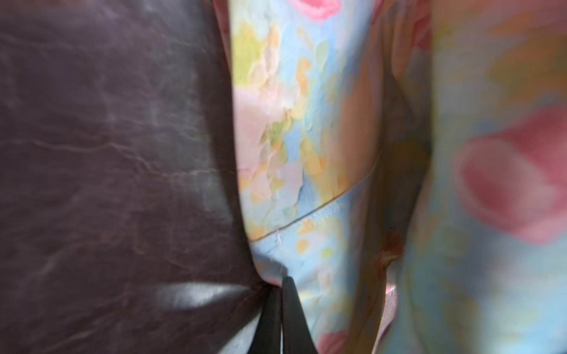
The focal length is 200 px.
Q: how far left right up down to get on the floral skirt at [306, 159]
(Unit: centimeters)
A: right 1.1; up 5.4
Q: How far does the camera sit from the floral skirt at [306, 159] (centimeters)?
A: 8.8
